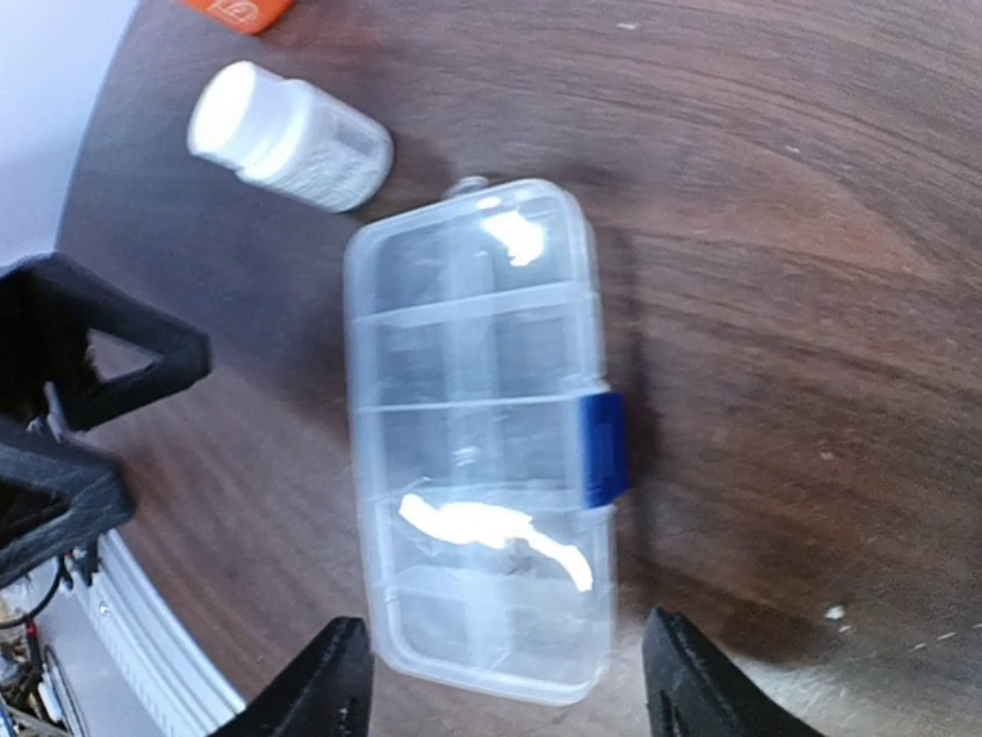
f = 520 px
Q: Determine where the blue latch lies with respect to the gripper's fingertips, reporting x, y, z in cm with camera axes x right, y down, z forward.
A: (2.1, -4.5, 1.9)
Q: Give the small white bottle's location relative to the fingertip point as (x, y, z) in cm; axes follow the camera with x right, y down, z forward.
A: (-6.0, -11.8, 3.8)
